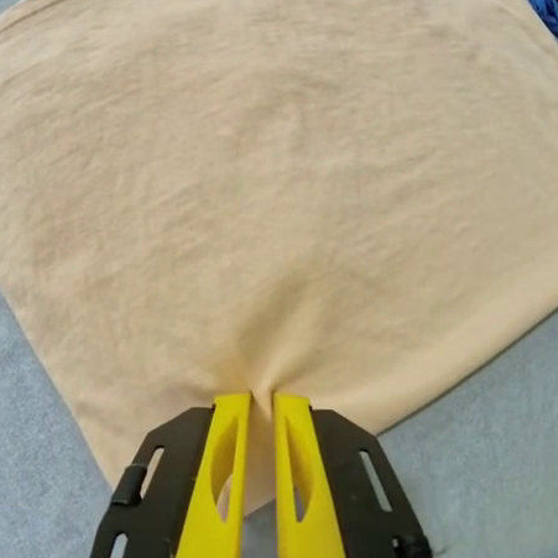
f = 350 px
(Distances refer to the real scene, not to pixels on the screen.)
(1) Checking: how far is pixel (140, 136) from pixel (545, 270)?
Solution: 0.325m
(2) From pixel (495, 441), how far is pixel (312, 137)?
Solution: 0.270m
(3) Identify the one closer to the camera: pixel (545, 270) or pixel (312, 137).
Solution: pixel (312, 137)
(4) Verify: pixel (495, 441) has smaller depth from the camera than pixel (140, 136). Return a boolean.
Solution: false
(5) Find the real distance, not the image one, between pixel (339, 238) and pixel (265, 120).
Solution: 0.087m
(6) camera to pixel (339, 238) distance pls
Solution: 0.221m
(7) Please tell me the depth of pixel (387, 131) as seen from the camera.
Solution: 0.250m
